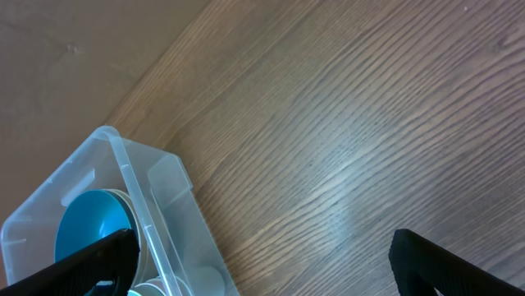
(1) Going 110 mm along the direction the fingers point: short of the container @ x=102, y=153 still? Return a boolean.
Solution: True
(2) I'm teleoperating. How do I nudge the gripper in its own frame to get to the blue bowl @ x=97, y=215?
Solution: 26.8 cm left; 20.9 cm down; 27.3 cm forward.
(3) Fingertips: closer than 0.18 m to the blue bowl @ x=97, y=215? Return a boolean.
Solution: False
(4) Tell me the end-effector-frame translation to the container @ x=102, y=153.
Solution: 22.9 cm left; 9.6 cm down; 27.0 cm forward.
